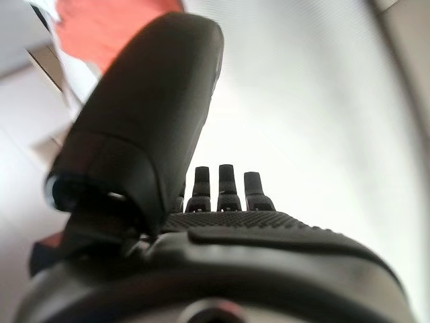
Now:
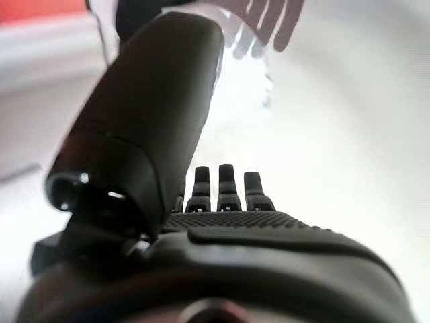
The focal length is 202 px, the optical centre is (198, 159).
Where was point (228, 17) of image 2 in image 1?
out of view
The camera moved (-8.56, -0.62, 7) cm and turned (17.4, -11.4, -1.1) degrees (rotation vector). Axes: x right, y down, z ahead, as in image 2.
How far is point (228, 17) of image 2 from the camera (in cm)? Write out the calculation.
In image 1: out of view, so can't triangulate
Depth by eye: about 33.3 cm
